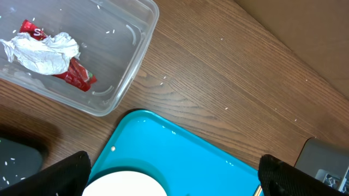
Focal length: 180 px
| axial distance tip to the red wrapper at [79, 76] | 213 mm |
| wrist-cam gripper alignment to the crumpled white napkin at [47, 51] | 193 mm left, then 19 mm up |
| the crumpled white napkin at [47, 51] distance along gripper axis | 197 mm |
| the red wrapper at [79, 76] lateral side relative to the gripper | Left |
